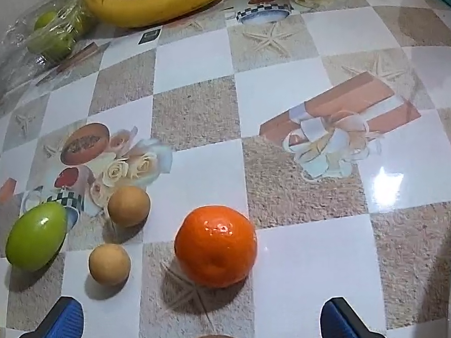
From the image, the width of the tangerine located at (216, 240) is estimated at 3.8cm.
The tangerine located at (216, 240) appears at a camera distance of 13.6cm.
